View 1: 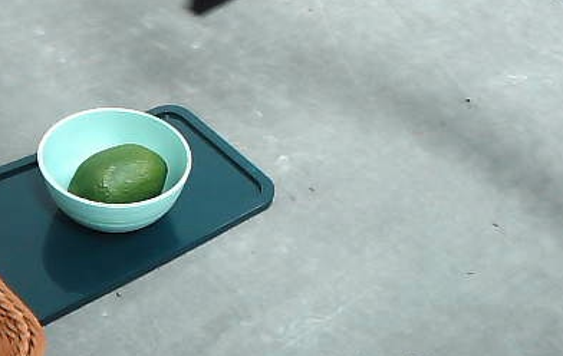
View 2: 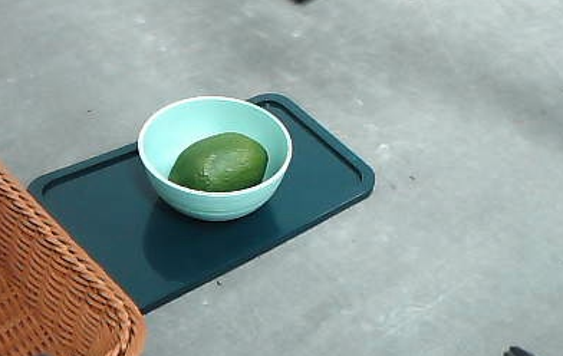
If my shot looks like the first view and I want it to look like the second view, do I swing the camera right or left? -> left
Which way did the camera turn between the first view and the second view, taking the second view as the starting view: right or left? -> right
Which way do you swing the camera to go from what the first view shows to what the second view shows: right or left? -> left
